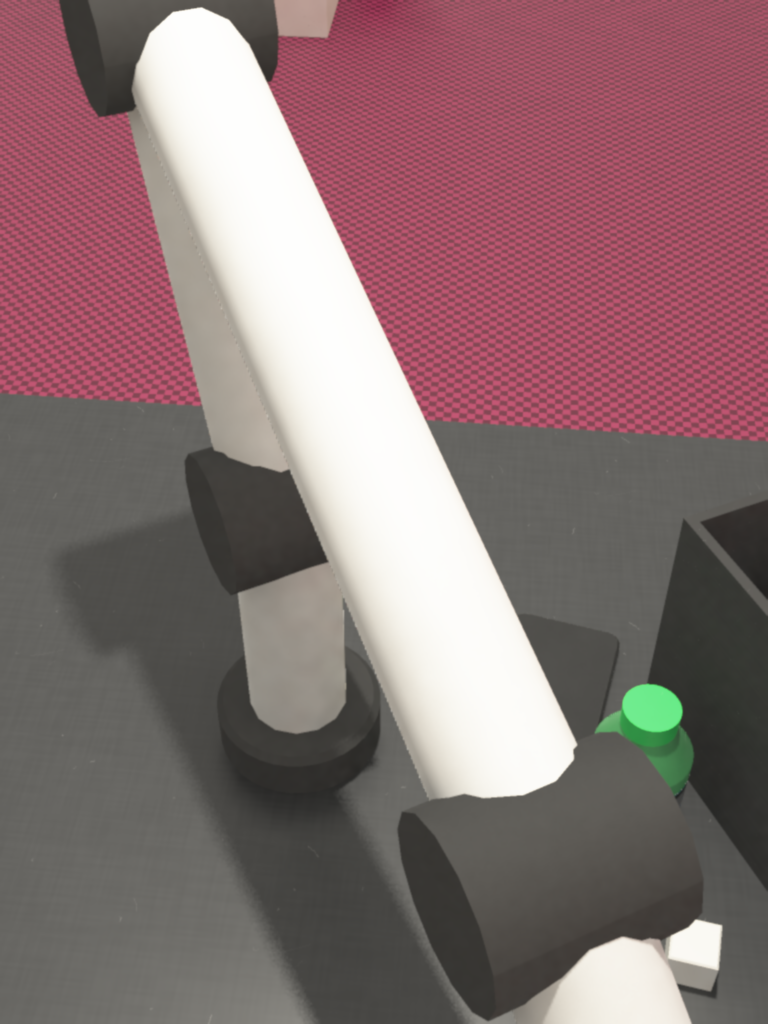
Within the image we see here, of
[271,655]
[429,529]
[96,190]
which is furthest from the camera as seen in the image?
[96,190]

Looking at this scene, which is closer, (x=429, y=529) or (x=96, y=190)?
(x=429, y=529)

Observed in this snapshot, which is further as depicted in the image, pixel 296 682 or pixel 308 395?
pixel 296 682

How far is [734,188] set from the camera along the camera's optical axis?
2880mm

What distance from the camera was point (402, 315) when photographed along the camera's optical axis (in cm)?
254.3

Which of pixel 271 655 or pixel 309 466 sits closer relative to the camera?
pixel 309 466

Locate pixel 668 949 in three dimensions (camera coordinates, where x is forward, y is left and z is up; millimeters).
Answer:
(682, -148, -227)

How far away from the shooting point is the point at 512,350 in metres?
2.463

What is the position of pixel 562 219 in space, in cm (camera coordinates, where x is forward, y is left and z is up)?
(279.0, -37.9, 62.1)

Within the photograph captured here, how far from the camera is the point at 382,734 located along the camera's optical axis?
0.804 metres

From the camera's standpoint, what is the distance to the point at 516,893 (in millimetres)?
422

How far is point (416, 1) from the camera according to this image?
11.764 feet

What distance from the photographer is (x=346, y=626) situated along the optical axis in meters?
0.866

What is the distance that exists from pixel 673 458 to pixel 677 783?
357 mm

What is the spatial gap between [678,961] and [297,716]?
0.797 feet

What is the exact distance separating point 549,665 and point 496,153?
2350 millimetres

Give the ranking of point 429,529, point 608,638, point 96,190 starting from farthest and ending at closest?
point 96,190 → point 608,638 → point 429,529

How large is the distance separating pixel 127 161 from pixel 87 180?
0.113m

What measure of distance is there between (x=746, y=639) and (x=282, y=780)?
0.275 metres

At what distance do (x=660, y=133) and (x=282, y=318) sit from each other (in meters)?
2.753

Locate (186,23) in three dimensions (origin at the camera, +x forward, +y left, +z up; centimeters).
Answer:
(56.4, 8.5, 21.0)

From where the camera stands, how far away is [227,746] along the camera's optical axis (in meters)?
0.776

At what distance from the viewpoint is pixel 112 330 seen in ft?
8.232
